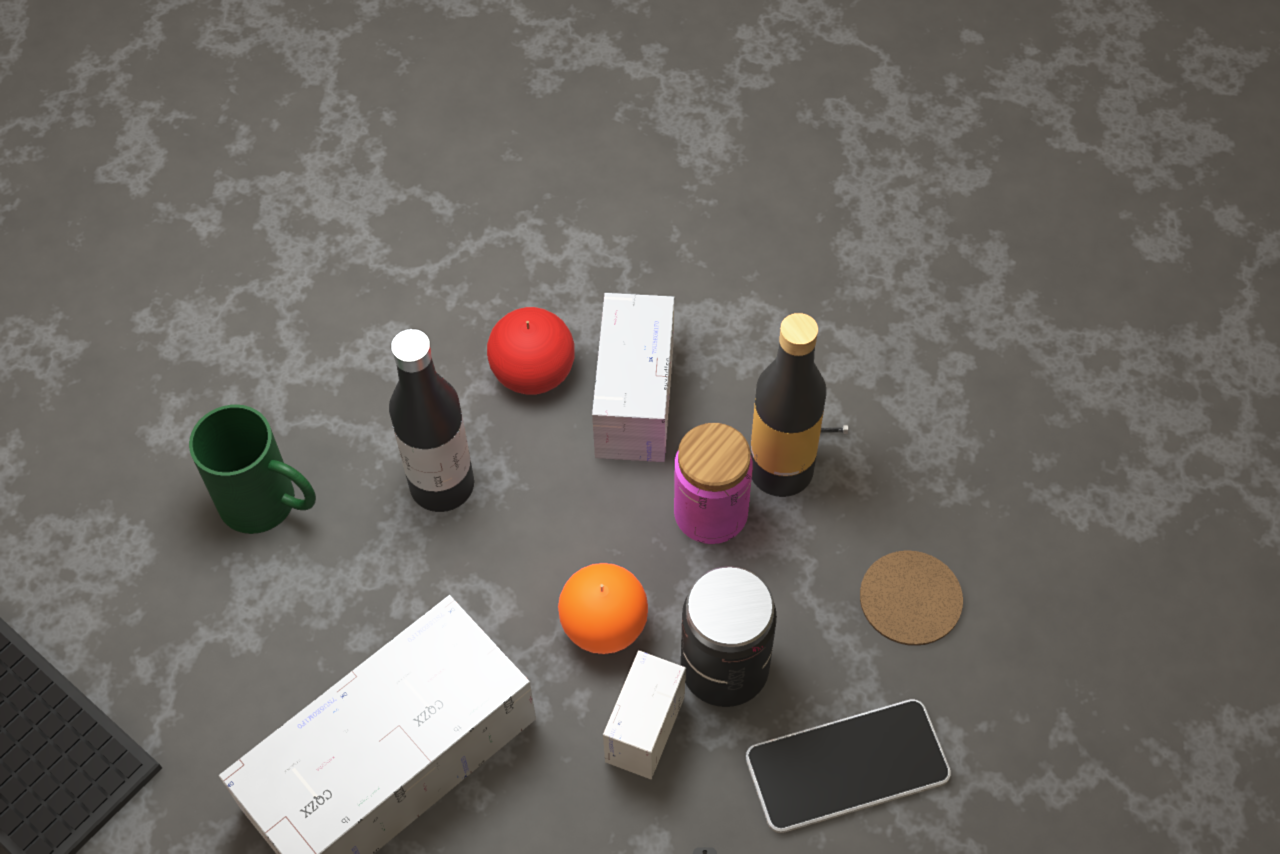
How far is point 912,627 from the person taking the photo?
58.50 inches

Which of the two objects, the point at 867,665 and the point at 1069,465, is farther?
the point at 1069,465

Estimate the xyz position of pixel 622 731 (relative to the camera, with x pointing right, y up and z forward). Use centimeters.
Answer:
(-1.4, -24.6, 137.4)

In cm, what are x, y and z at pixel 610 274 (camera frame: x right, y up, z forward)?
(-2.9, 15.1, 168.6)

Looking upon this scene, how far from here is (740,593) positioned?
1366mm

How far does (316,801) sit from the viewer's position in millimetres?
1327

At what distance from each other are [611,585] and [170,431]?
0.465 metres

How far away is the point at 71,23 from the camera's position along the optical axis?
1.863 meters

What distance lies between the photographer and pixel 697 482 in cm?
144.1

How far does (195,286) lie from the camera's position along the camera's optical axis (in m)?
1.683

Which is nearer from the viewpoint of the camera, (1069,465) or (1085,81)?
(1069,465)

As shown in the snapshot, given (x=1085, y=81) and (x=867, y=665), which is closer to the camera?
(x=867, y=665)

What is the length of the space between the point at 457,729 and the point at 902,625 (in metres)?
0.402

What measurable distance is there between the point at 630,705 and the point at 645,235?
530 mm

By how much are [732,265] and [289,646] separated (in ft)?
1.866

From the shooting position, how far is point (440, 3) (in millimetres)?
1874

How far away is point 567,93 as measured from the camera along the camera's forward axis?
1.806m
